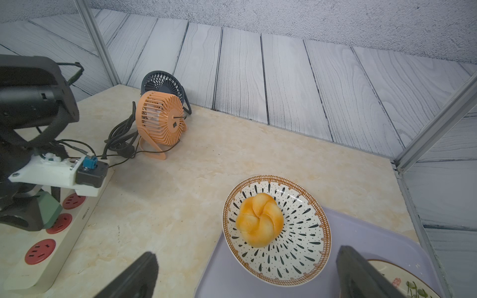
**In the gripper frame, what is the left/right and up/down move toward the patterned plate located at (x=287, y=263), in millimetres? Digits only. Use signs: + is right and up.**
[81, -187]

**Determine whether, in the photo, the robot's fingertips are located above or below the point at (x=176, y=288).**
Above

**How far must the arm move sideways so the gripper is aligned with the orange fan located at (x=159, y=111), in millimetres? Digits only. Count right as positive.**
-189

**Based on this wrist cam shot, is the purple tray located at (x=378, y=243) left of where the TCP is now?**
No

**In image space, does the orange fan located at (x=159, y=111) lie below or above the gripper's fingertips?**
Above

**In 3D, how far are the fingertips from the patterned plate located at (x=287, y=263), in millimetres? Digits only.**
237

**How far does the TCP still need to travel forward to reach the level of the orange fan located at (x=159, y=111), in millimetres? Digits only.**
338

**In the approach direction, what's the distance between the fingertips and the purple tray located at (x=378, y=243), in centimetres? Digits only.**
16.3

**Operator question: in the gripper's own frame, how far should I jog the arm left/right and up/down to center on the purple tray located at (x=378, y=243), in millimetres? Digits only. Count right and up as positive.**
[272, -195]

